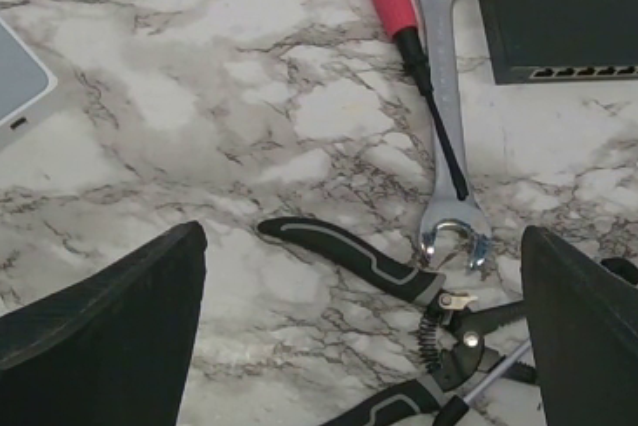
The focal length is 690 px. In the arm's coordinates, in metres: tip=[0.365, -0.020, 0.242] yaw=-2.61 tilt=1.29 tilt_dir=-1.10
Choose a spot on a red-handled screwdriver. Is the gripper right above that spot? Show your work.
Red-handled screwdriver: pixel (393, 2)
Spot straight below the gripper: (296, 364)
Error right in the image ≈ 0.047 m
Error up in the image ≈ 0.212 m
Image right, in the arm's axes = (cos(yaw), sin(yaw)) = (cos(-2.61), sin(-2.61)) = (-0.862, -0.507)
Image up, in the arm's axes = (-sin(yaw), cos(yaw)) = (0.507, -0.862)
Move = error right × image right + error up × image up = 0.047 × (-0.862, -0.507) + 0.212 × (0.507, -0.862) = (0.067, -0.207) m
New position = tip + move = (0.365, -0.020) + (0.067, -0.207) = (0.432, -0.227) m
Length of the move = √(0.067² + (-0.207)²) = 0.218 m
Lined up (within 0.02 m)? 0.218 ≥ 0.02, so no
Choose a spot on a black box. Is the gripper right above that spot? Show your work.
Black box: pixel (574, 6)
Spot straight below the gripper: (296, 364)
Error right in the image ≈ 0.163 m
Error up in the image ≈ 0.218 m
Image right, in the arm's axes = (cos(yaw), sin(yaw)) = (cos(-2.61), sin(-2.61)) = (-0.862, -0.507)
Image up, in the arm's axes = (-sin(yaw), cos(yaw)) = (0.507, -0.862)
Move = error right × image right + error up × image up = 0.163 × (-0.862, -0.507) + 0.218 × (0.507, -0.862) = (-0.030, -0.271) m
New position = tip + move = (0.365, -0.020) + (-0.030, -0.271) = (0.335, -0.291) m
Length of the move = √((-0.030)² + (-0.271)²) = 0.273 m
Lined up (within 0.02 m)? 0.273 ≥ 0.02, so no
